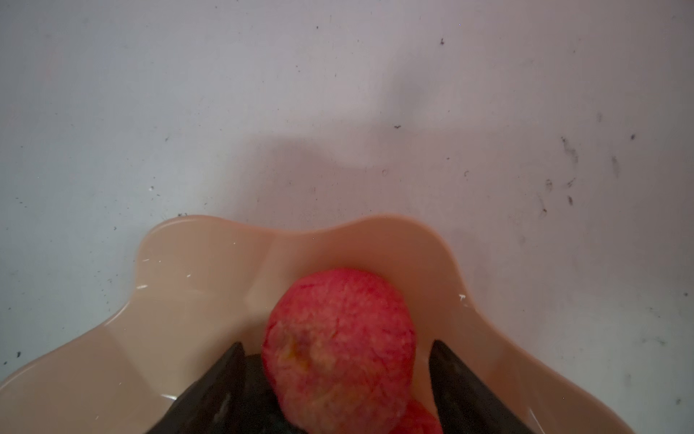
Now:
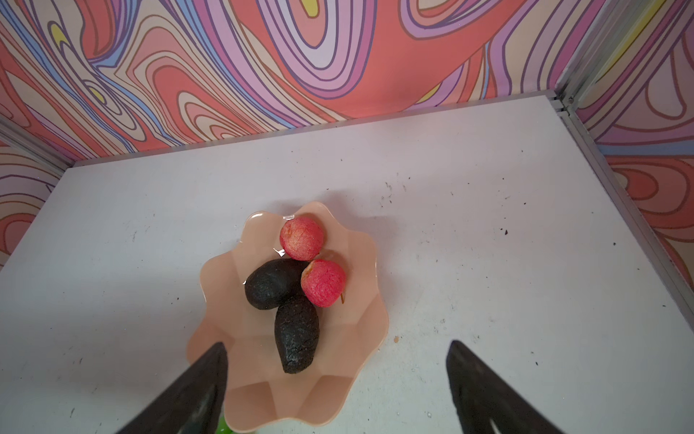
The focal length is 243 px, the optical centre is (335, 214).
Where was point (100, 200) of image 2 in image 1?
out of view
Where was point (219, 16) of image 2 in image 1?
out of view
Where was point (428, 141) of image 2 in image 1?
out of view
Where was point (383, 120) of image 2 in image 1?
out of view
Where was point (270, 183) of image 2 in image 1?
[237, 79]
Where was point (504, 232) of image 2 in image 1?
out of view
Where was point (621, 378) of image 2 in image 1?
out of view
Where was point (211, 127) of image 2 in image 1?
out of view
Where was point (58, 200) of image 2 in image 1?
out of view
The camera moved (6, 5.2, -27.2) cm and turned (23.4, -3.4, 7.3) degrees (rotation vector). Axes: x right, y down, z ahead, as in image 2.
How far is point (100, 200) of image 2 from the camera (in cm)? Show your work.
In image 1: out of view, so can't triangulate
Estimated depth: about 54.9 cm
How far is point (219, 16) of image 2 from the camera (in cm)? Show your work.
In image 1: out of view, so can't triangulate
Estimated depth: about 39.7 cm
